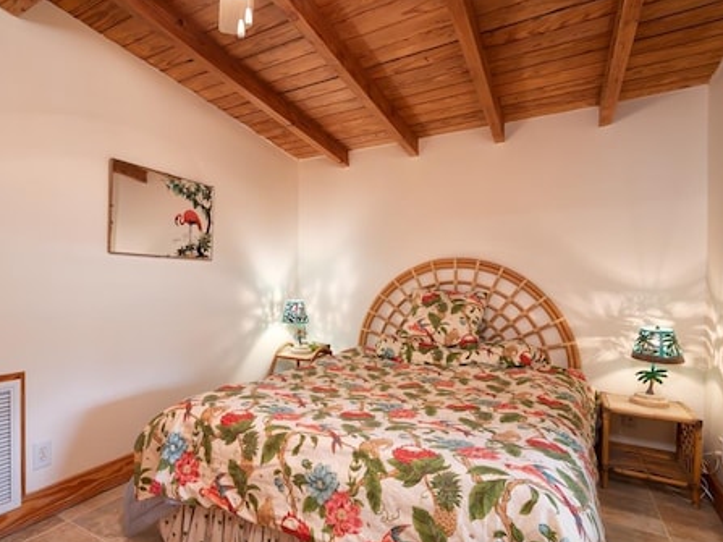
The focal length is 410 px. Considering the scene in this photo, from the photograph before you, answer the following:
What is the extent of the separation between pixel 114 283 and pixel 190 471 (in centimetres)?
128

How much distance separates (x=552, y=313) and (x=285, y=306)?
2064mm

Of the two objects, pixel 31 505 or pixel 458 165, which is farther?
pixel 458 165

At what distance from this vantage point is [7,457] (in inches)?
65.7

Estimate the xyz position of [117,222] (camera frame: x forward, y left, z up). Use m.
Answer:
(2.23, 1.44, 0.28)

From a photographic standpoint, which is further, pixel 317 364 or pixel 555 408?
pixel 317 364

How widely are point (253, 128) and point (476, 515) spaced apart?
3194 mm

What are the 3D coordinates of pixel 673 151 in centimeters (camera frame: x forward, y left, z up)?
(291, -195, 75)

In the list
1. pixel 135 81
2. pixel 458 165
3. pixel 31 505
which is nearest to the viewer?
pixel 31 505

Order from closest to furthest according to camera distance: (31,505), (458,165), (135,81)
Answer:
(31,505) → (135,81) → (458,165)

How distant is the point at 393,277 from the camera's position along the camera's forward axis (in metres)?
3.57

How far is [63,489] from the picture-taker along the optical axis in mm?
1891

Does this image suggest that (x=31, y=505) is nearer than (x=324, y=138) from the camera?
Yes

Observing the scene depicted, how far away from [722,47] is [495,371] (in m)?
2.11

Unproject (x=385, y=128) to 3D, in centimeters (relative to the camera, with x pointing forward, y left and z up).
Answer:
(313, -15, 105)

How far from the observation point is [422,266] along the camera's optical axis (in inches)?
137

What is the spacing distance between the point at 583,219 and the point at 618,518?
1855 mm

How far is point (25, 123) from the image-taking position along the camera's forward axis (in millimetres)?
1804

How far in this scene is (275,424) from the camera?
1.45 m

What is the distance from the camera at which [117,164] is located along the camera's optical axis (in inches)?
87.5

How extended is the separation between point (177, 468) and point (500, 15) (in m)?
2.54

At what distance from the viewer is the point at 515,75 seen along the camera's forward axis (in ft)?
8.84

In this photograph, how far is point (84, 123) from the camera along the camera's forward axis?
2.08 m
